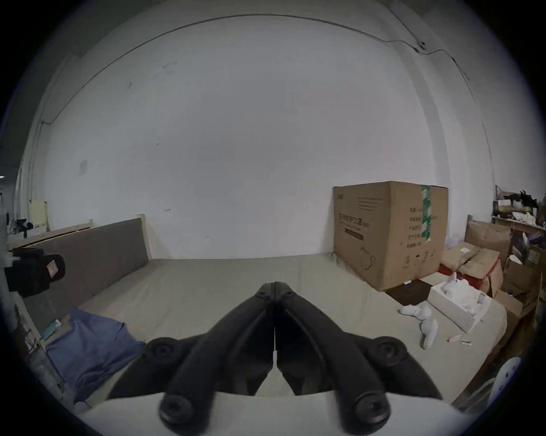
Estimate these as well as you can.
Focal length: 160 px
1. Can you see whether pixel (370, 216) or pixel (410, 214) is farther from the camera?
pixel (370, 216)
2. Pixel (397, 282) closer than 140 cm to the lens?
yes
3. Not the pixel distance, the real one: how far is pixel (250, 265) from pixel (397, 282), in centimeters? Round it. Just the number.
85
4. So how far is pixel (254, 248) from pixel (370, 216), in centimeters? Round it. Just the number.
79
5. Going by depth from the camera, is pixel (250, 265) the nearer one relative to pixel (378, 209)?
no
